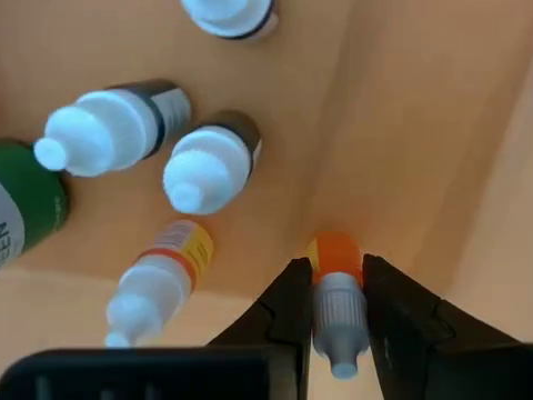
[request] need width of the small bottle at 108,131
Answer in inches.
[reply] 0.7 in
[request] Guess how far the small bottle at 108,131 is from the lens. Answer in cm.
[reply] 7.6 cm
